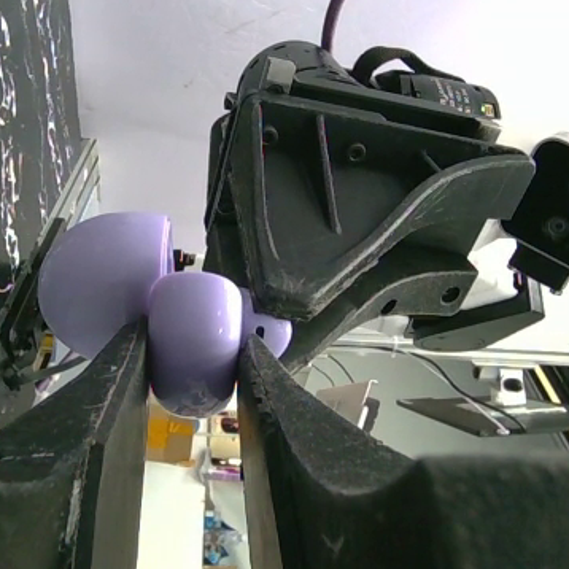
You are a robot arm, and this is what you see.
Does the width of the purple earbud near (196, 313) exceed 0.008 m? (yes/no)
Yes
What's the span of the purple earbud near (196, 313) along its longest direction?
0.033 m
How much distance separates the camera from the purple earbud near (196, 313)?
0.134 m
